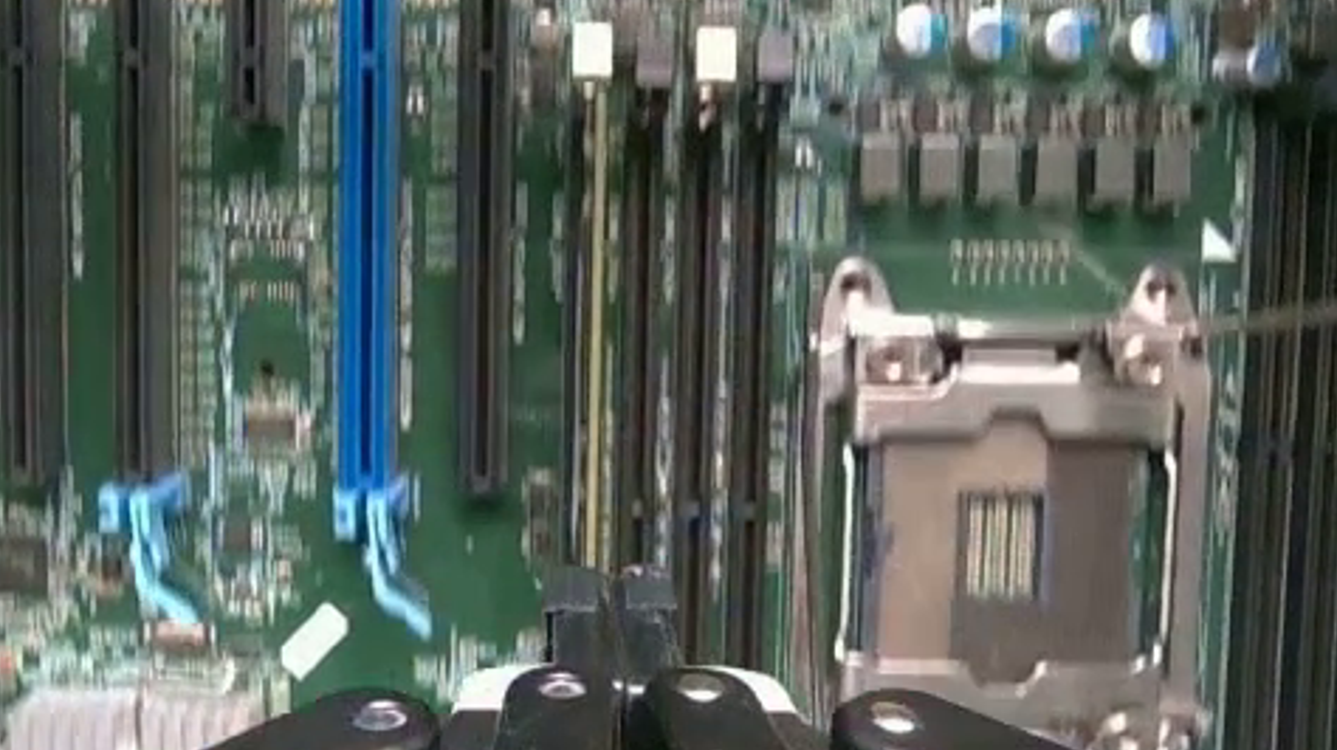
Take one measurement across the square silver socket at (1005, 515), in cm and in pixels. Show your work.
Physical size ≈ 7.0 cm
Endpoints: (823, 512), (1204, 519)
Apparent size = √((1204 − 823)² + (519 − 512)²) = 381 px
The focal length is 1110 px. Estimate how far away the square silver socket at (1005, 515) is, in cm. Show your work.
Depth = focal length × physical size / apparent size = 1110 × 7.0 / 381 = 20.4 cm
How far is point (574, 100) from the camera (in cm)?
19.7
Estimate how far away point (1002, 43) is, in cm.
19.6
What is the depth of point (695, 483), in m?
0.20
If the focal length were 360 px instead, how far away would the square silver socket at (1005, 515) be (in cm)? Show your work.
Depth = focal length × physical size / apparent size = 360 × 7.0 / 381 = 6.6 cm
